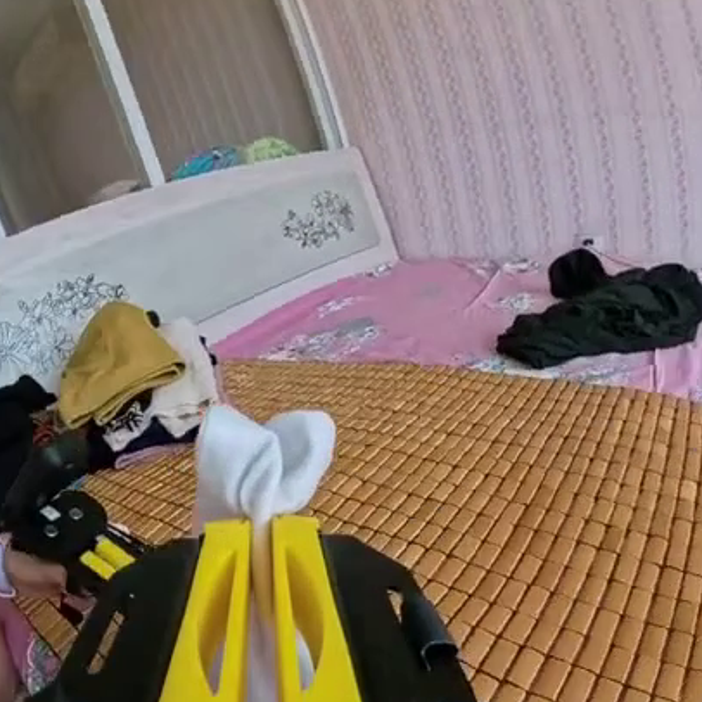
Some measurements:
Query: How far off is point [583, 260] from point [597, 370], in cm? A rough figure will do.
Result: 47 cm.
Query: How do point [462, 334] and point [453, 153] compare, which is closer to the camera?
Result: Point [462, 334].
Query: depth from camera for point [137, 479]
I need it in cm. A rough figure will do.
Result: 73 cm.
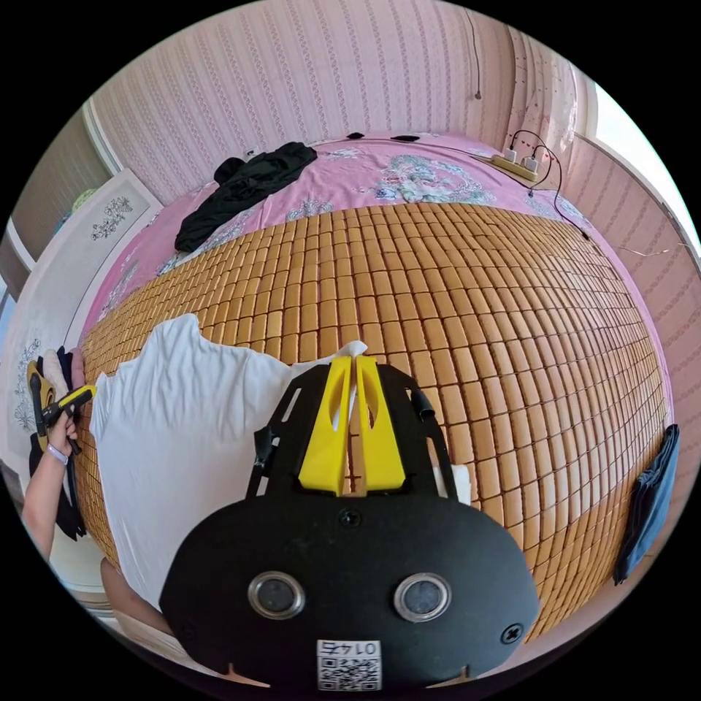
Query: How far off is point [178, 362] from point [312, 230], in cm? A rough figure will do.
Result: 29 cm.
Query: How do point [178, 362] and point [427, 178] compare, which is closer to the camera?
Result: Point [178, 362].
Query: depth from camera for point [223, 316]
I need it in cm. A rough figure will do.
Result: 25 cm.
